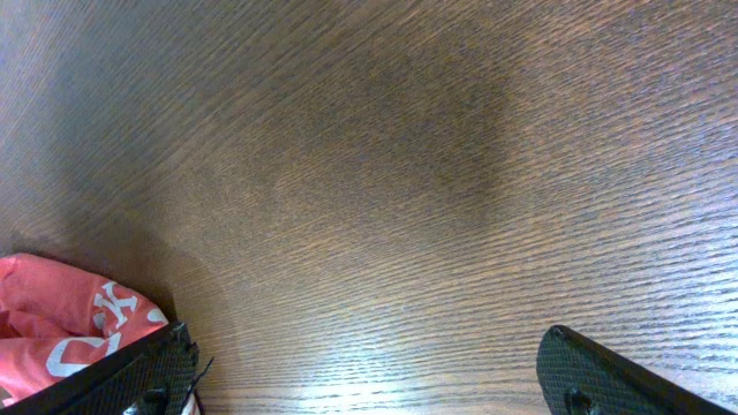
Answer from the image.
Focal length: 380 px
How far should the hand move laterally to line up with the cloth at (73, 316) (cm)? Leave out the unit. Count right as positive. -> -22.2
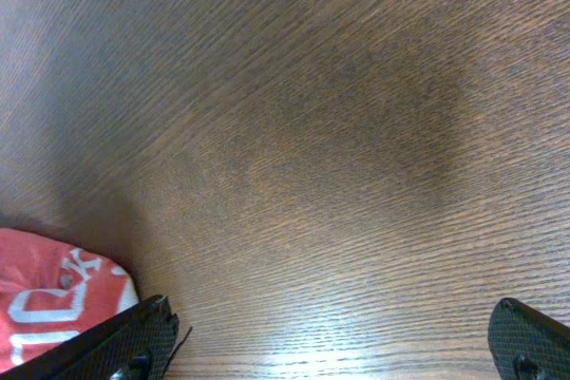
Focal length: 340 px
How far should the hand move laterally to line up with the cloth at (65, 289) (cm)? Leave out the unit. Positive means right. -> -20.6
